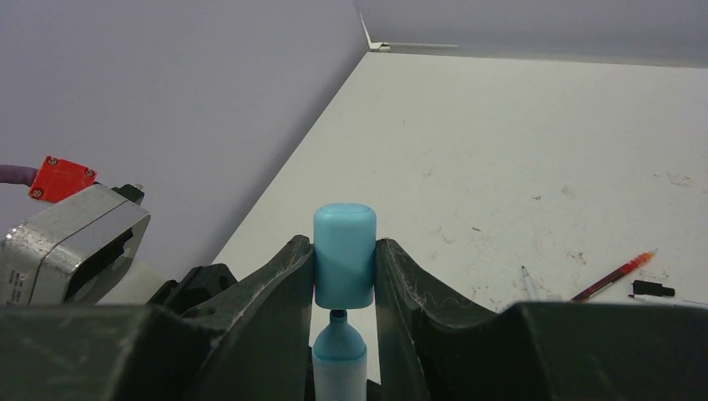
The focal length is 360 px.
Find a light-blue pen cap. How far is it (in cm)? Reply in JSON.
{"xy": [345, 220], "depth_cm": 13.1}
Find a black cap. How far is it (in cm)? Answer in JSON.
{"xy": [642, 287], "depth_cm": 38.3}
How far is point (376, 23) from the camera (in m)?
0.832
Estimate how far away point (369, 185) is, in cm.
61.4
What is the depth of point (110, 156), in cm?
48.8
